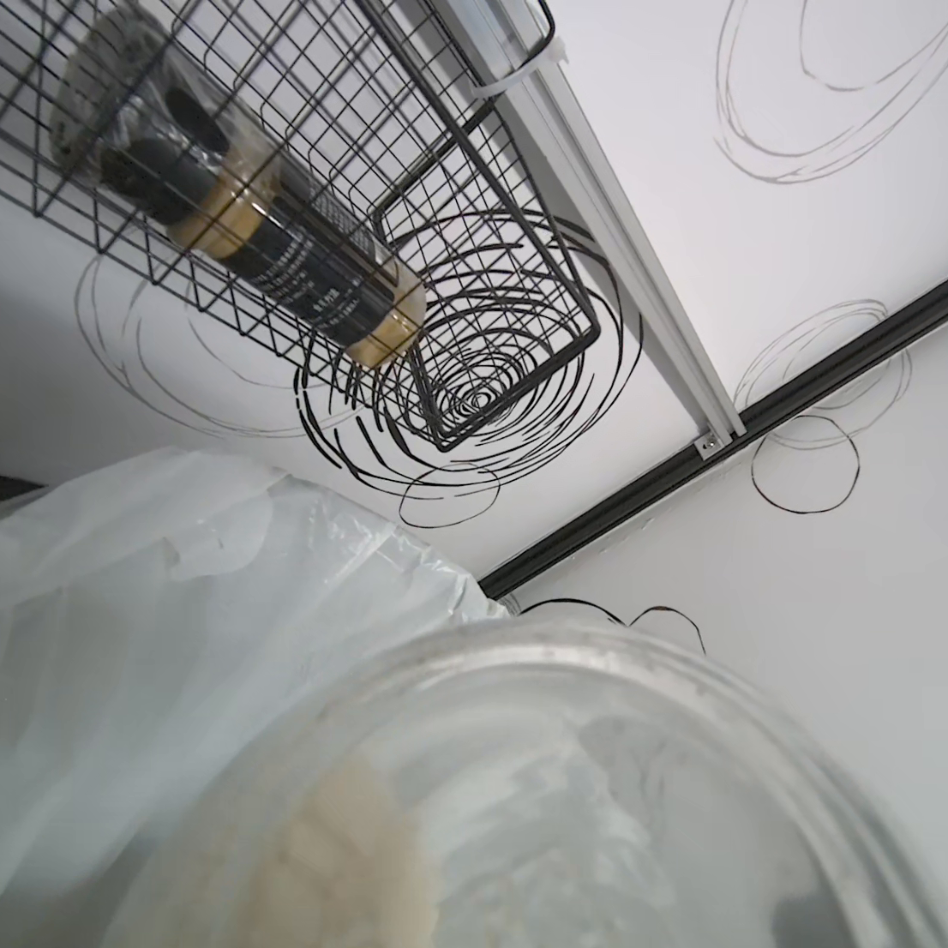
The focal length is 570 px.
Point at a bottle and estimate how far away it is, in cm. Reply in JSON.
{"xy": [147, 134], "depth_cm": 13.7}
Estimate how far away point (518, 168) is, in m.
0.362
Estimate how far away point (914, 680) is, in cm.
59.0
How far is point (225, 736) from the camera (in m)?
0.224
